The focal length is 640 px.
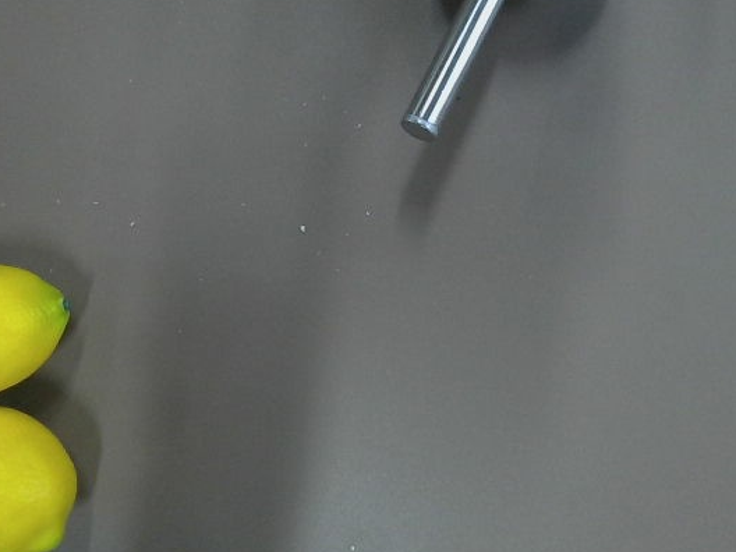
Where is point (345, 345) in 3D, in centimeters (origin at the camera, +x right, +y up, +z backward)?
(-1.3, -3.9, -36.2)

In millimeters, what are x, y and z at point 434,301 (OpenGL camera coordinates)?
(37, -14, -360)

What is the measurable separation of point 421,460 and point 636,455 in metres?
0.12

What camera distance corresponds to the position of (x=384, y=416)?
0.36 metres

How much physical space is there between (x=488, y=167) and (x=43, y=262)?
26.0 centimetres

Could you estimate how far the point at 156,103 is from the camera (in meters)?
0.37

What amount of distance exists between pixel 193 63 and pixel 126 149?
63mm

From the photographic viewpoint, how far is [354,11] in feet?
1.20

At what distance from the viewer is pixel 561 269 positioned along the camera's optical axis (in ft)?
1.17

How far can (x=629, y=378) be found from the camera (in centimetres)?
35.5

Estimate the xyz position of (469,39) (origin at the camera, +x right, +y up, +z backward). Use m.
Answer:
(0.049, 0.115, -0.311)

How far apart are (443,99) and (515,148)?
0.07 meters

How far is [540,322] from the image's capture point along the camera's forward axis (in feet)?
1.17

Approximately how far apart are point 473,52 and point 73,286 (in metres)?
0.26

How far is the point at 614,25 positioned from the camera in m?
0.36

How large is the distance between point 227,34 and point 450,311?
204mm

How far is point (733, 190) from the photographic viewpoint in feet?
1.16

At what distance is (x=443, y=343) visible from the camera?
0.36m
